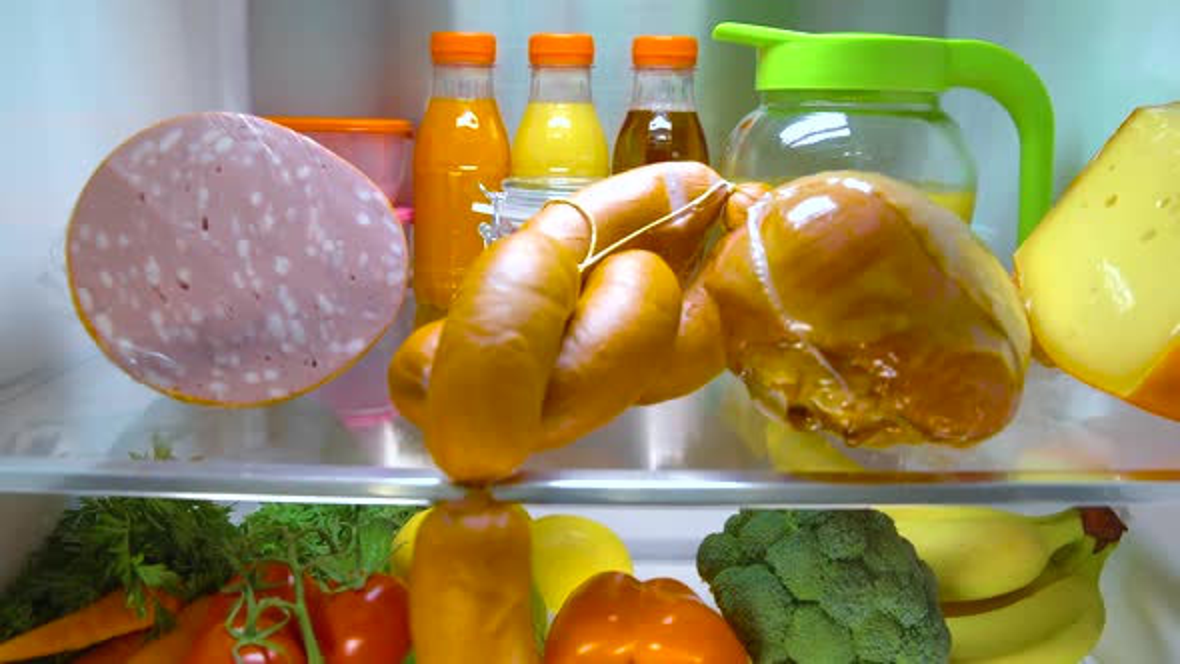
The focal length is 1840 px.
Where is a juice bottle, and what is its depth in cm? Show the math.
Position in the image: (455, 165)
Edges: (433, 319), (473, 33)
Size in pixels = sqrt((473 - 433)^2 + (319 - 33)^2) = 289 px
True size: about 16.4 cm
Distance = focal length * true size / size in pixels = 1840 * 16.4 / 289 = 104.4 cm
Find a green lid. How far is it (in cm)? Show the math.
Position in the image: (917, 75)
Edges: (725, 23), (1053, 131)
Size in pixels = sqrt((1053 - 725)^2 + (131 - 23)^2) = 345 px
True size: about 17.4 cm
Distance = focal length * true size / size in pixels = 1840 * 17.4 / 345 = 92.8 cm
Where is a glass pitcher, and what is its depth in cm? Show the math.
Position in the image: (883, 111)
Edges: (715, 35), (1051, 135)
Size in pixels = sqrt((1051 - 715)^2 + (135 - 35)^2) = 351 px
True size: about 18.1 cm
Distance = focal length * true size / size in pixels = 1840 * 18.1 / 351 = 94.9 cm
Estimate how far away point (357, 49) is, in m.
1.126
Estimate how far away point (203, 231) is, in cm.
86.2
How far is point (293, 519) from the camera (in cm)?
86.4
